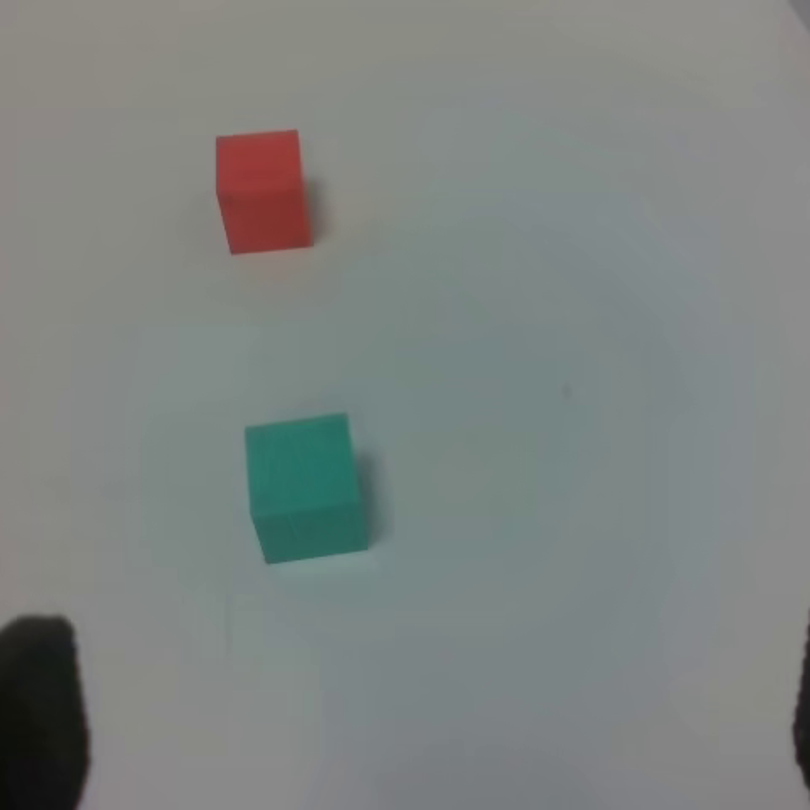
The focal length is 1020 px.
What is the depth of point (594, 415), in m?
0.45
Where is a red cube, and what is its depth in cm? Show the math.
Position in the image: (262, 189)
Edge pixels: (254, 134), (269, 249)
Apparent span = sqrt((269 - 254)^2 + (249 - 134)^2) = 116 px
Real span: about 5.5 cm
Depth = focal length * real span / apparent span = 1020 * 5.5 / 116 = 48.4 cm
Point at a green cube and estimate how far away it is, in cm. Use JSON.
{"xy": [304, 488], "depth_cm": 38.0}
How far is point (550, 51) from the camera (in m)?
0.62
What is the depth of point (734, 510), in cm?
42.2
